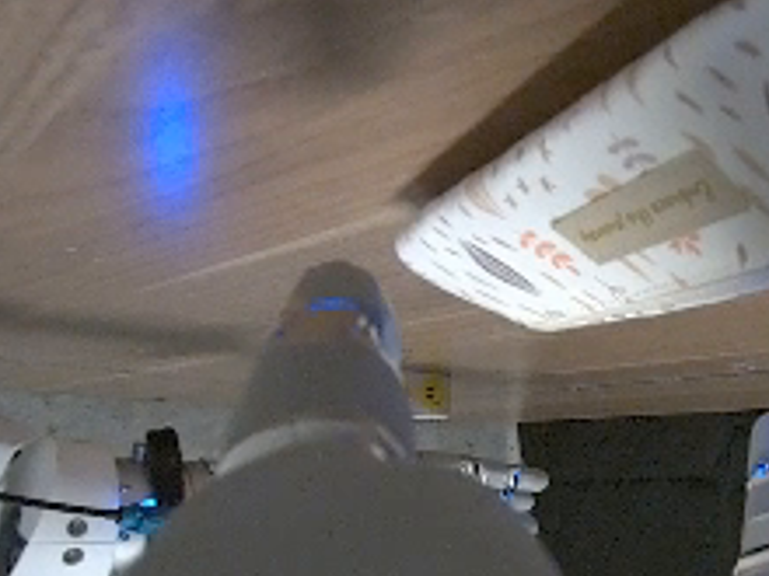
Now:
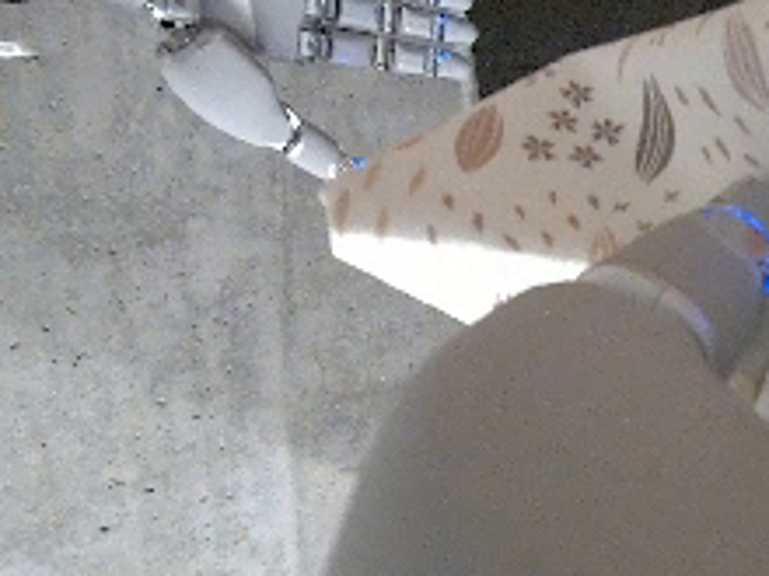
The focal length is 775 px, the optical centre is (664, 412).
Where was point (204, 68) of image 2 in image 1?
out of view
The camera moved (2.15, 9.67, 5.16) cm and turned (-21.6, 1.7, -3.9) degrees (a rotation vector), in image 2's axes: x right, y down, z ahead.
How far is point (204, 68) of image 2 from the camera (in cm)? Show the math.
Match in image 1: out of view, so can't triangulate
Depth by eye ≈ 46.5 cm
